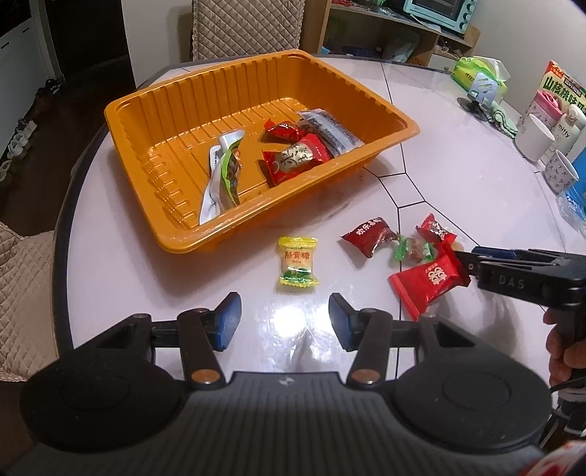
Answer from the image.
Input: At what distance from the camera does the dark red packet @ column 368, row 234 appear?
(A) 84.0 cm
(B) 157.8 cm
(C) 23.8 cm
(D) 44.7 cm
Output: (C)
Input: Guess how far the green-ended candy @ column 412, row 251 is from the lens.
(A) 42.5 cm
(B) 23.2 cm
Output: (B)
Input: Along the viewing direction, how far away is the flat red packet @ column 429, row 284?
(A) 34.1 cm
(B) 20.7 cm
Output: (B)
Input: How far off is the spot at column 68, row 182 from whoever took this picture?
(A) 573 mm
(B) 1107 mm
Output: (B)
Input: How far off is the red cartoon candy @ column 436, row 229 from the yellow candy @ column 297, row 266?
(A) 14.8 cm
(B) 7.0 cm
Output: (A)
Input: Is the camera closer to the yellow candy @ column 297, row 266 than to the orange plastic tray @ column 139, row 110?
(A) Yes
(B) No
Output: (A)
